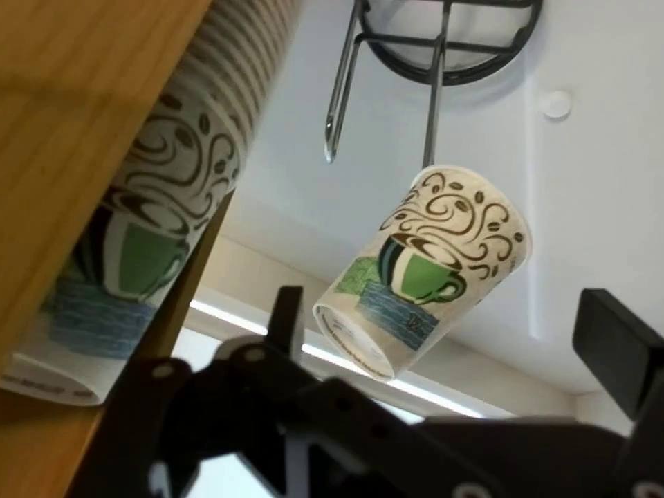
- Can you tell how far the spot at pixel (234, 254) is from the camera in cm?
- 89.1 cm.
- depth of the spot at pixel (328, 54)
Report lengths in cm.
- 54.1 cm.
- Which one's further back, the spot at pixel (293, 449) or the spot at pixel (155, 306)?
- The spot at pixel (155, 306).
